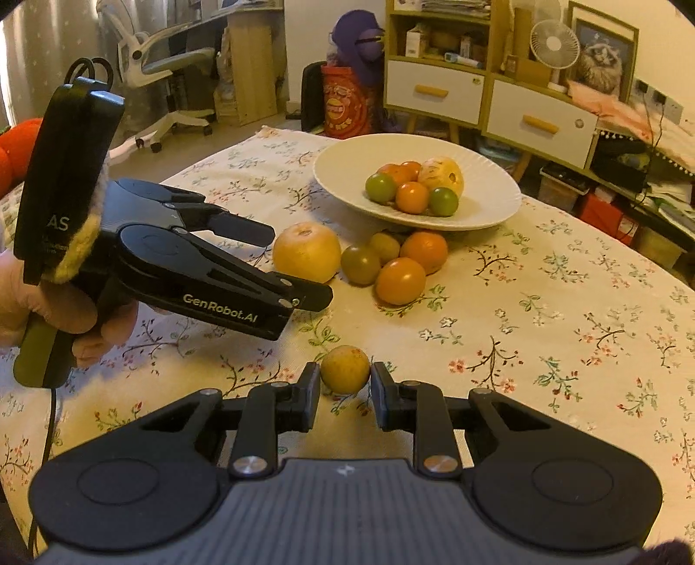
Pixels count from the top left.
measured distance the spot at <251, 280> to the office chair located at <173, 65>: 181 cm.
measured distance the spot at <364, 63> to the spot at <390, 95>: 20 cm.
measured distance the spot at <213, 187> to the spot at <456, 184>: 28 cm.
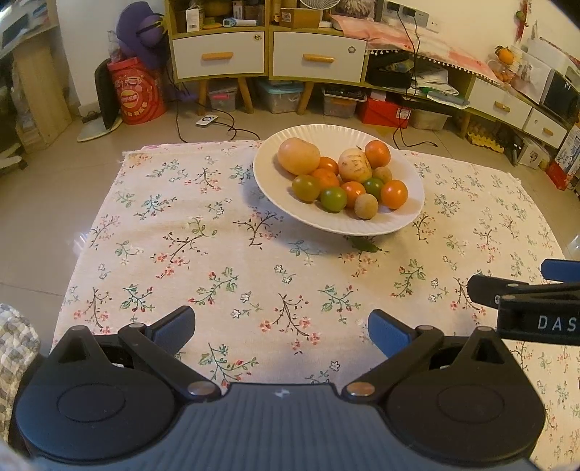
measured distance the large yellow fruit located at <299, 156> to the red bag located at <139, 96>: 112 cm.
measured distance the green leaf located at <364, 245> to the spot at <283, 308>: 12 cm.
measured distance the pale striped melon located at <355, 166> to the floral tablecloth located at <217, 254>: 19 cm.
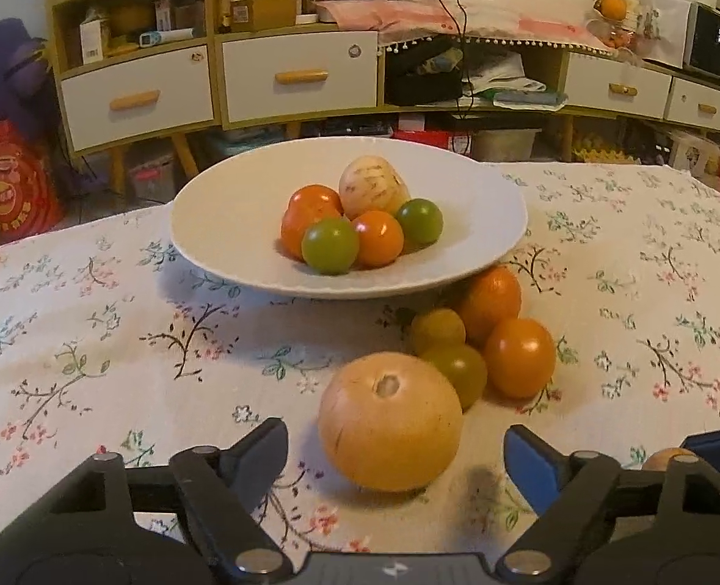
measured distance the spot at <141, 176> to the sideboard located at <299, 77>: 47 cm.
measured distance the spot at <523, 370> to the spot at <214, 380>: 14 cm.
measured distance the spot at <266, 394> to the spot at <234, 278>: 5 cm.
